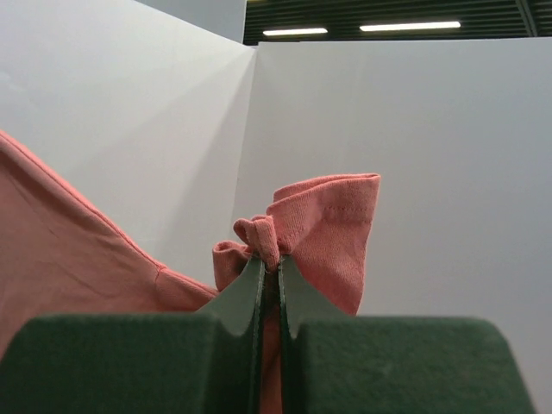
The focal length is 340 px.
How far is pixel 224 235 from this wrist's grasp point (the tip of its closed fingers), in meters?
1.127

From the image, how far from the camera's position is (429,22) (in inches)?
104.08

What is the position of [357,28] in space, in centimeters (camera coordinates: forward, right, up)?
(285.8, 69.0, 155.4)

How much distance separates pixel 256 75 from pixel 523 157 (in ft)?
2.574

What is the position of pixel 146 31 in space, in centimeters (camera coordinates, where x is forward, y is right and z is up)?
(84.4, -32.7, 45.1)

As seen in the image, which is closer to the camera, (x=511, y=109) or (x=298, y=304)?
(x=298, y=304)

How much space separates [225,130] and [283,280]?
3.487 ft

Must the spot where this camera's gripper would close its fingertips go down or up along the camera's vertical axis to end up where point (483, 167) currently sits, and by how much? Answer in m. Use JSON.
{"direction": "up", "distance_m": 0.110}

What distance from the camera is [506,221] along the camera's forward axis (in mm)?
683

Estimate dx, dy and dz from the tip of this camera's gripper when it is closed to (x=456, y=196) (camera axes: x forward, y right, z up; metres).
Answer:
(0.594, 0.399, 0.051)

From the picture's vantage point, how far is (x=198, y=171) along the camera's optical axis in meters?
1.083

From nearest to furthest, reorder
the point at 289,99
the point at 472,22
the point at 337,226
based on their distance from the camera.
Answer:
the point at 337,226 < the point at 289,99 < the point at 472,22

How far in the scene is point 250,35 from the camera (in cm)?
326.5

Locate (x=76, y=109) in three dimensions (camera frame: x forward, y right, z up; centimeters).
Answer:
(77.8, -46.4, 23.4)

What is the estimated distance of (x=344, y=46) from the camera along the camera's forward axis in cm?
90.2

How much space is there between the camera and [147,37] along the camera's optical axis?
2.787 feet

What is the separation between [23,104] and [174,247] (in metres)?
0.558

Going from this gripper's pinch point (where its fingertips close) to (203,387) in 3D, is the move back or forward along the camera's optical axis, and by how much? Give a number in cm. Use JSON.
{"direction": "back", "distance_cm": 11.7}

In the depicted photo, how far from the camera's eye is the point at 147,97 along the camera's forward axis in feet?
2.927

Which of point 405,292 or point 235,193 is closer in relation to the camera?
point 405,292

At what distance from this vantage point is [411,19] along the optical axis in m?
2.705

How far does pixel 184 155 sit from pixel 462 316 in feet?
2.781

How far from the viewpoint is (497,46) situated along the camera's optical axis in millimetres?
682

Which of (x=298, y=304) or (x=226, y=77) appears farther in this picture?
(x=226, y=77)

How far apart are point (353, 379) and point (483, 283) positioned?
2.704 feet

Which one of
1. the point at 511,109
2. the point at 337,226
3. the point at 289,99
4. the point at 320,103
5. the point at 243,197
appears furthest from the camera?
the point at 243,197

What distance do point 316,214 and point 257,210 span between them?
1017mm
